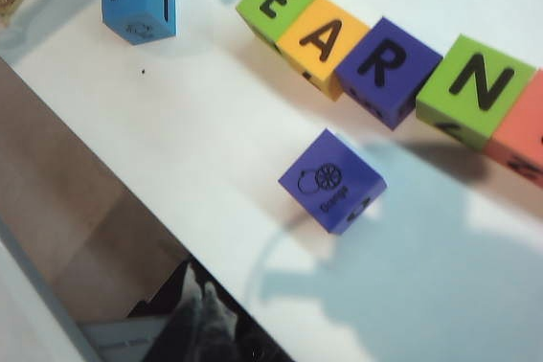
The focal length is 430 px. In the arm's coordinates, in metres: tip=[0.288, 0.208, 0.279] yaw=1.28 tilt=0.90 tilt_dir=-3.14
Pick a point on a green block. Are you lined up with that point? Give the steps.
Green block: at (473, 88)
Spot straight below the gripper: (353, 278)
Gap right in the image ~ 0.089 m
Gap up in the image ~ 0.120 m
Image right, in the arm's axes = (cos(yaw), sin(yaw)) = (cos(1.28), sin(1.28)) = (0.287, 0.958)
Image up, in the arm's axes = (-sin(yaw), cos(yaw)) = (-0.958, 0.287)
Move = gap right * image right + gap up * image up = 0.089 * (0.287, 0.958) + 0.120 * (-0.958, 0.287) = (-0.089, 0.120) m
New position = tip + move = (0.288, 0.208) + (-0.089, 0.120) = (0.199, 0.328) m
Length of the move = sqrt((-0.089)**2 + 0.120**2) = 0.149 m
Lined up (within 0.02 m)? 0.149 >= 0.02, so no
